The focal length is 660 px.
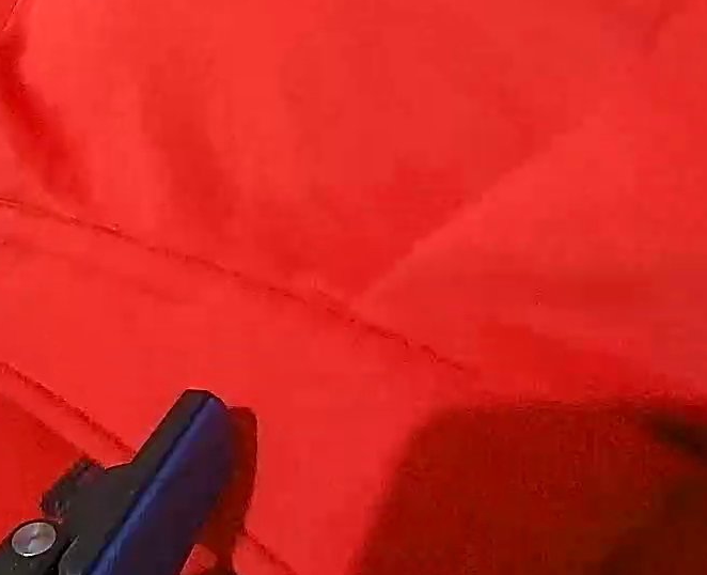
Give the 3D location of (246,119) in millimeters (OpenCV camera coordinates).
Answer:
(-26, -39, 150)

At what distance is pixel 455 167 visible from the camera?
0.438 ft

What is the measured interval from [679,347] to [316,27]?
109mm

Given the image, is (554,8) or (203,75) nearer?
(554,8)

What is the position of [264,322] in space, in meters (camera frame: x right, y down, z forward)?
(-0.018, 0.007, 0.131)

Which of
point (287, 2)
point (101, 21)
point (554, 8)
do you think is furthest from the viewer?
point (101, 21)

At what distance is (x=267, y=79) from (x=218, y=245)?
4.1 centimetres

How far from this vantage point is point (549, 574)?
0.101 m

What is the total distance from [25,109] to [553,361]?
0.563 feet

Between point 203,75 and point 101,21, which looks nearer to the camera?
point 203,75

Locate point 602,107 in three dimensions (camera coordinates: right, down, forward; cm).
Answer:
(5.1, -3.7, 12.6)

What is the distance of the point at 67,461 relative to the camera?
0.467ft

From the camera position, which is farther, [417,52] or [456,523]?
[417,52]

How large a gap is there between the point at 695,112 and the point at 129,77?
0.142 meters

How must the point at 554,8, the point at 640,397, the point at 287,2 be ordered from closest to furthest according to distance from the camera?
the point at 640,397
the point at 554,8
the point at 287,2

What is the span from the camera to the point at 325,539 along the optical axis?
113 mm

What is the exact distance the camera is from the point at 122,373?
0.451 feet

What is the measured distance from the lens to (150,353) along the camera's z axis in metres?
0.137

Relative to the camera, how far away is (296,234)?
139 mm

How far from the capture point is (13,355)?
0.501 ft

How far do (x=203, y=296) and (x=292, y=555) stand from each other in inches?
2.21

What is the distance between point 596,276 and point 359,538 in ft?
0.209

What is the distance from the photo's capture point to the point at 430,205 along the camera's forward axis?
132mm
